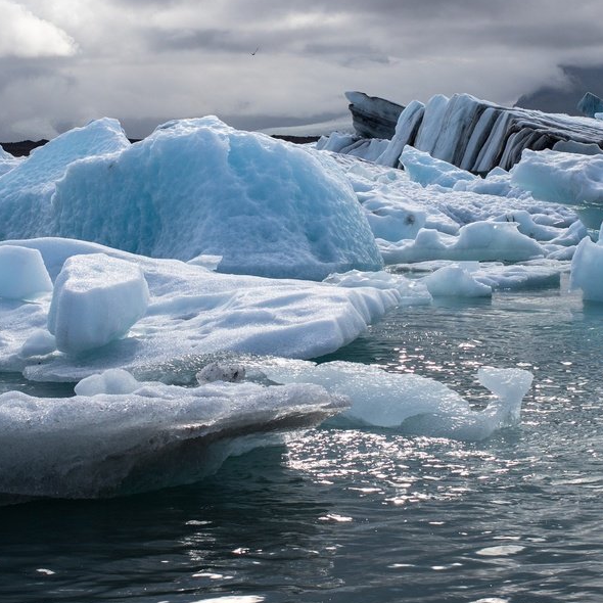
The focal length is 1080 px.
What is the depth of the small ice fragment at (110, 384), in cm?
475.8
